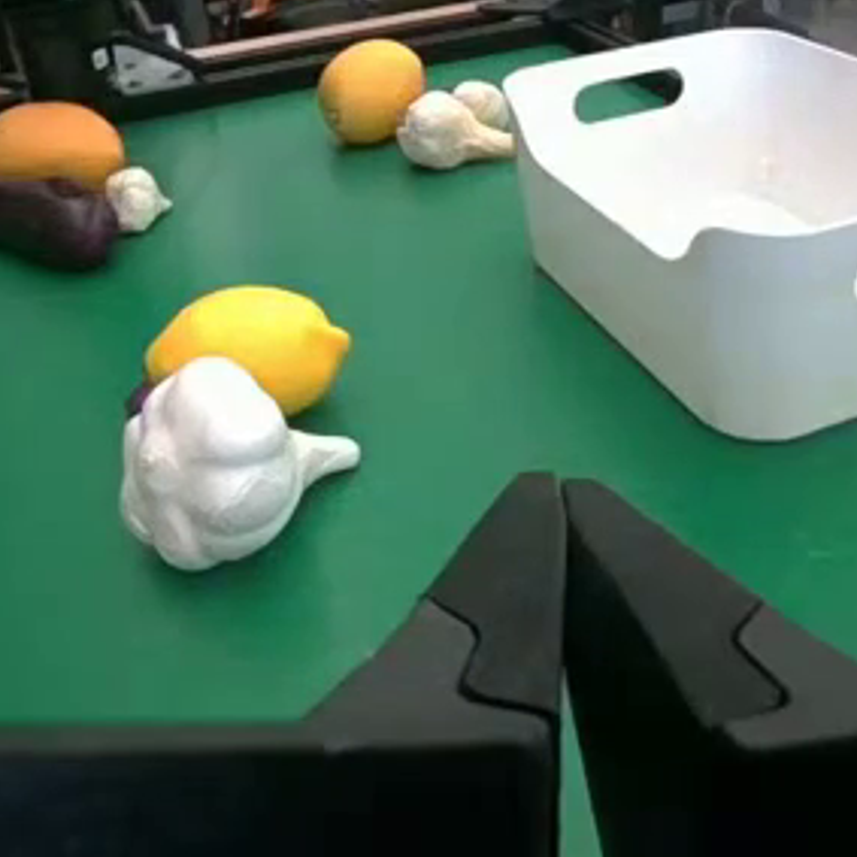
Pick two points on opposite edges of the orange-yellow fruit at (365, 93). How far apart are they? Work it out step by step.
True size ≈ 6.7 cm
Opposite edges: (331, 128), (410, 49)
Size in the image = sqrt((410 - 331)^2 + (128 - 49)^2) = 112 px
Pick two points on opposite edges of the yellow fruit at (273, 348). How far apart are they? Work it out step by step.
True size ≈ 6.0 cm
Opposite edges: (169, 323), (340, 365)
Size in the image = sqrt((340 - 169)^2 + (365 - 323)^2) = 176 px
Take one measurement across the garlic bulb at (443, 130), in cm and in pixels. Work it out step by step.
True size ≈ 5.2 cm
Opposite edges: (398, 130), (492, 130)
Size in the image = 492 - 398 = 94 px
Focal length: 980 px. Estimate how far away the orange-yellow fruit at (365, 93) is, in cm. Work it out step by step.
Depth = focal length * true size / size in the image = 980 * 6.7 / 112 = 58.6 cm
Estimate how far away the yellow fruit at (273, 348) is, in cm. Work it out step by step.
Depth = focal length * true size / size in the image = 980 * 6.0 / 176 = 33.4 cm
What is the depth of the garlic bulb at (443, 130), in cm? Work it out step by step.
Depth = focal length * true size / size in the image = 980 * 5.2 / 94 = 54.2 cm
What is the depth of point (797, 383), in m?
0.309
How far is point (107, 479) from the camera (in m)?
0.333
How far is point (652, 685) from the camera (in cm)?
7.0
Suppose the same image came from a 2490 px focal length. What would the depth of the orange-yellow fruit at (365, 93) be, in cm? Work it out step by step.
Depth = focal length * true size / size in the image = 2490 * 6.7 / 112 = 149.0 cm
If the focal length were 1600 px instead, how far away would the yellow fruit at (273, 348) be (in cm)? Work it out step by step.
Depth = focal length * true size / size in the image = 1600 * 6.0 / 176 = 54.5 cm
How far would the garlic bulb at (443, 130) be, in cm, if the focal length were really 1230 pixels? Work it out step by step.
Depth = focal length * true size / size in the image = 1230 * 5.2 / 94 = 68.0 cm
